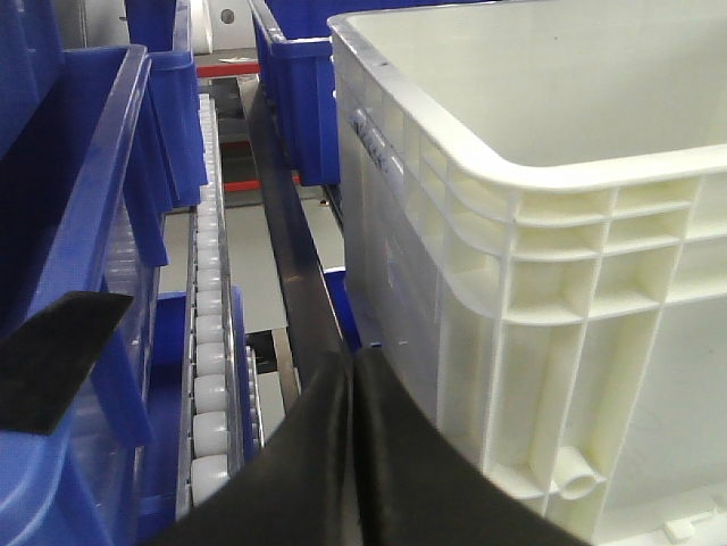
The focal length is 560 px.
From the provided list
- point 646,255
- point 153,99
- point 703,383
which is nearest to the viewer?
point 646,255

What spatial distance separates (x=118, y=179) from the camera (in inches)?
11.44

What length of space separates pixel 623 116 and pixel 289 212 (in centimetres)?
31.8

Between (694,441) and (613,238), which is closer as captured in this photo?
(613,238)

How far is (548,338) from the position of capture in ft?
0.67

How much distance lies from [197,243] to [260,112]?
13.52 inches

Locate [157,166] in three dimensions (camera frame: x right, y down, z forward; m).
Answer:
(-0.185, -0.079, 0.541)

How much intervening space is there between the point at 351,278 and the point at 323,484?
38.4 cm

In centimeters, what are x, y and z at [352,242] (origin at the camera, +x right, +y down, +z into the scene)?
(0.2, -0.5, 43.9)

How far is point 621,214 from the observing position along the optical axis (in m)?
0.17

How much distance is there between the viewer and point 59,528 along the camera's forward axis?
17.1cm

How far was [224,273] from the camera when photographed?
54.1 cm

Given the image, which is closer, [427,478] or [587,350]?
[427,478]

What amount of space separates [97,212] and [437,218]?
0.486 feet

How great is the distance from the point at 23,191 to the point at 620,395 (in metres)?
0.54

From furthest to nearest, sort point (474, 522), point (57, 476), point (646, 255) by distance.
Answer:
point (646, 255), point (57, 476), point (474, 522)

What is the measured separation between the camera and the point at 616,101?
46.9 centimetres

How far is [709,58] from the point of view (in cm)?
46.3

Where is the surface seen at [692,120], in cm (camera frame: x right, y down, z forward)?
(29.3, -11.0, 48.5)

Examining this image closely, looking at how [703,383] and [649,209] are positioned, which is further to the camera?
[703,383]

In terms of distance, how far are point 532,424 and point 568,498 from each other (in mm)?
44

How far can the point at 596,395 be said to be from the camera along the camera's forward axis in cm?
22.5

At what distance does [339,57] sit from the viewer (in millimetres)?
352
